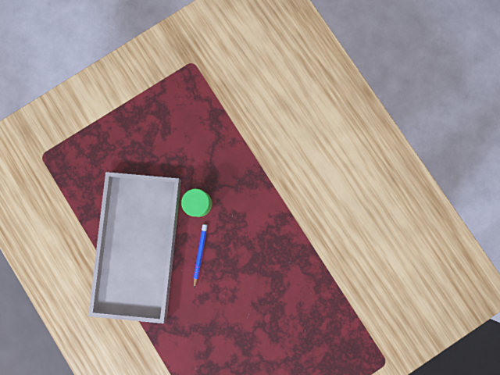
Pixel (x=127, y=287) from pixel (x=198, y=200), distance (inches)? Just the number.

7.5

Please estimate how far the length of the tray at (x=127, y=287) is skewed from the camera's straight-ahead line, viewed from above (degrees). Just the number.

9

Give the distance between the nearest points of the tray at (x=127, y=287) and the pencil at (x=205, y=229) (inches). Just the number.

1.5

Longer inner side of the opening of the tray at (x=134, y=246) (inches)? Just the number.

8.6

